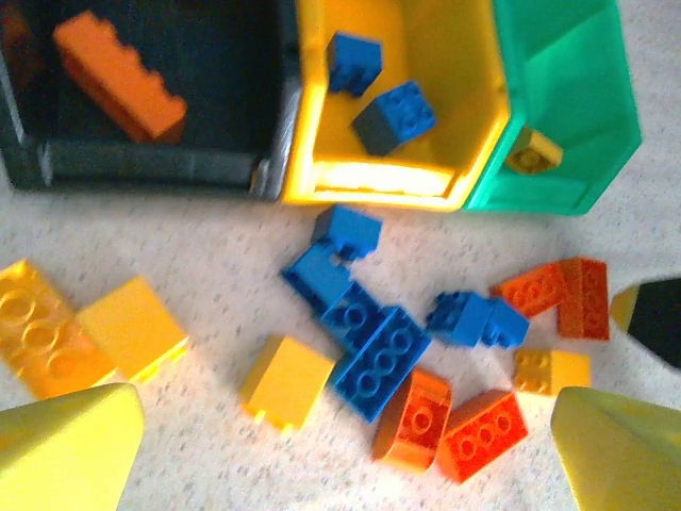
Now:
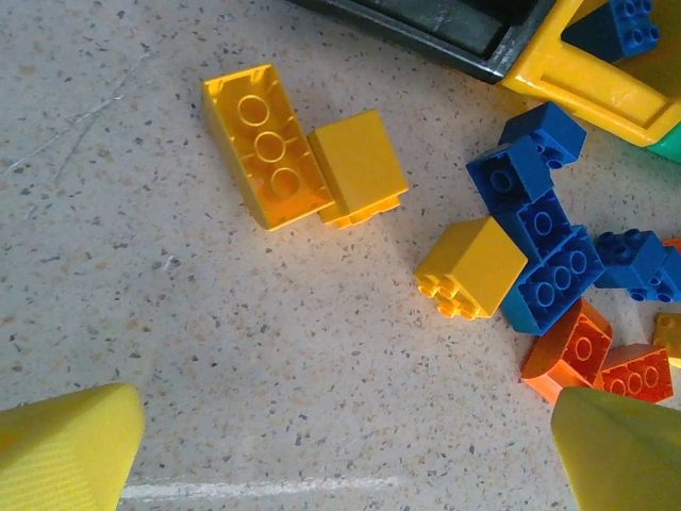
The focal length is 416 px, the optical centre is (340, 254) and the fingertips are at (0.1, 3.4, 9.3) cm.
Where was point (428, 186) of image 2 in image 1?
[240, 305]
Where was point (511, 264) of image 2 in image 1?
[316, 373]
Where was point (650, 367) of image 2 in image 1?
[500, 416]
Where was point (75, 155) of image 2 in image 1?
out of view
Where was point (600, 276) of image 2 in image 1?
[431, 345]
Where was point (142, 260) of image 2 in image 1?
out of view
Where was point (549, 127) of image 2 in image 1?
[338, 229]
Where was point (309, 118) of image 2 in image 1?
[97, 280]
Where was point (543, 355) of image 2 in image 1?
[385, 435]
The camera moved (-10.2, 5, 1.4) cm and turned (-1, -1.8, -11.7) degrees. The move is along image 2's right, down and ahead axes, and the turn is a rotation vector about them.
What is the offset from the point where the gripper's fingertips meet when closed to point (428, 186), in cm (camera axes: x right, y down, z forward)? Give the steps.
Same point in image 1: (240, 305)
Lens distortion: small
With the camera's turn undone = (240, 305) rotated by (1, 1.8, 11.7) degrees = (246, 278)
Disparity in x = 246 - 428 = -182 px
Pixels from centre = 246 - 340 = -94 px
Depth = (focal length · move right - pixels from centre · move ahead) / disparity = (416 · (-10.2) - (-94) · 1.4) / (-182) = (-4243.2 - (-131.6)) / (-182) = -4111.6 / (-182) = 22.6 cm
Right of the camera = (x - centre x) · depth / focal length = (428 - 340) · 22.6 / 416 = 4.8 cm
Down from the camera = (y - centre y) · depth / focal length = (186 - 254) · 22.6 / 416 = -3.7 cm
From the fingertips = (right, down, depth) - fingertips = (4.8, -3.7, 22.6) - (0.1, 3.4, 9.3) = (4.7, -7.1, 13.3) cm
Is that point where the fingertips would close? no
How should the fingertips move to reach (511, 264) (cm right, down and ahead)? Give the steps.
Same point in image 1: (316, 373)
Lens distortion: small
With the camera's turn undone = (316, 373) rotated by (1, 1.8, 11.7) degrees = (306, 359)
Disparity in x = 306 - 511 = -205 px
Pixels from centre = 306 - 340 = -34 px
Depth = (focal length · move right - pixels from centre · move ahead) / disparity = (416 · (-10.2) - (-34) · 1.4) / (-205) = (-4243.2 - (-47.6)) / (-205) = -4195.6 / (-205) = 20.5 cm
Right of the camera = (x - centre x) · depth / focal length = (511 - 340) · 20.5 / 416 = 8.4 cm
Down from the camera = (y - centre y) · depth / focal length = (264 - 254) · 20.5 / 416 = 0.5 cm
From the fingertips = (right, down, depth) - fingertips = (8.4, 0.5, 20.5) - (0.1, 3.4, 9.3) = (8.3, -2.9, 11.2) cm
Is that point where the fingertips would close? no
